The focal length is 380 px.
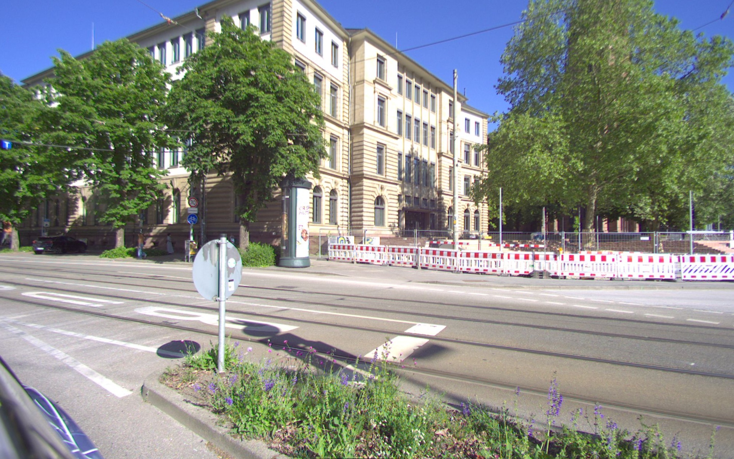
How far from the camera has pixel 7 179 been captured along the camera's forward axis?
30.9 m

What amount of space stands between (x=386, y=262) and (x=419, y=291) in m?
9.81

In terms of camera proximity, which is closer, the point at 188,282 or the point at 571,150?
the point at 188,282

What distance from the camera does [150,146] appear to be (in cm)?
2732

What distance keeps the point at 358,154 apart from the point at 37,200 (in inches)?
1250

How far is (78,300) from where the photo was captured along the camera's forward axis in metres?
8.98

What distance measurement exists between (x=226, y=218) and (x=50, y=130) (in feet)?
40.7

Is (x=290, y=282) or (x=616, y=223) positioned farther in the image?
(x=616, y=223)

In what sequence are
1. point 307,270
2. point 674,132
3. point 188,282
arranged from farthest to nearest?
1. point 674,132
2. point 307,270
3. point 188,282

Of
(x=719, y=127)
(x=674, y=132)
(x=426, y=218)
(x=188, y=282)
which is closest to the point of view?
(x=188, y=282)

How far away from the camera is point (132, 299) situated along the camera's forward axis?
9.47 m

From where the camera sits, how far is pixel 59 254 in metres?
31.8

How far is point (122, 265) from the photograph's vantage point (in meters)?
21.8

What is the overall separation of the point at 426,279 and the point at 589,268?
1280cm

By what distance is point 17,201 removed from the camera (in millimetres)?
33446

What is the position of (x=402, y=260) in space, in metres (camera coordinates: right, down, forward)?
(2.70, 2.03, 24.85)

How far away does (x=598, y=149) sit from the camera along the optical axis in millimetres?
28485

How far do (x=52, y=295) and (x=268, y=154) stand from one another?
417 inches

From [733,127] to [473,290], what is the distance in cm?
2866

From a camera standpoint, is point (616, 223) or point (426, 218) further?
point (616, 223)

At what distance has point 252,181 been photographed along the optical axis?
19.6 metres

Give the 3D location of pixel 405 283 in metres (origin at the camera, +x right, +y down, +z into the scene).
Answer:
(1.61, 1.95, 13.80)

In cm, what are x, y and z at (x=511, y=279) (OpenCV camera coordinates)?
(610, 201, 1552)
